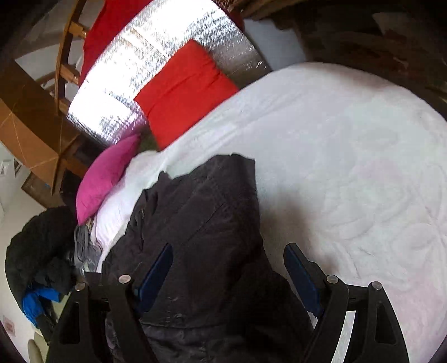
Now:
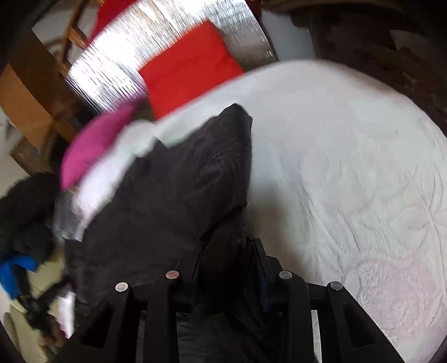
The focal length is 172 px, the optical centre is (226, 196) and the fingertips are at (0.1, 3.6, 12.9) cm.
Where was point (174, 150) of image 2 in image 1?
[180, 184]
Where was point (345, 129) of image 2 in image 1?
[342, 144]
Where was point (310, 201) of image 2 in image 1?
[310, 231]
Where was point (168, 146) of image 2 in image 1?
[173, 177]
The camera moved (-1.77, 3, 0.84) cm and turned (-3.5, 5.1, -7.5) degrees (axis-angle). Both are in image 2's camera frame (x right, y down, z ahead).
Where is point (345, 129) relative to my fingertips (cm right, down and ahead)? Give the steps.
Same point in image 1: (342, 144)
Lens distortion: too large to triangulate
Depth ≈ 17.1 cm
Right of the camera ≈ 15.5 cm
Down from the camera ≈ -8.6 cm
From the fingertips = (right, down, depth) − fingertips = (15.5, -8.6, 17.1) − (0.1, 3.6, 12.9) = (15.4, -12.2, 4.2) cm
Between the fingers? no
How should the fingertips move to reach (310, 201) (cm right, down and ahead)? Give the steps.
Same point in image 1: (310, 231)
Lens distortion: too large to triangulate
Depth ≈ 15.2 cm
Right of the camera ≈ 8.1 cm
Down from the camera ≈ 0.5 cm
From the fingertips = (right, down, depth) − fingertips = (8.1, 0.5, 15.2) − (0.1, 3.6, 12.9) = (8.0, -3.1, 2.3) cm
Between the fingers? no
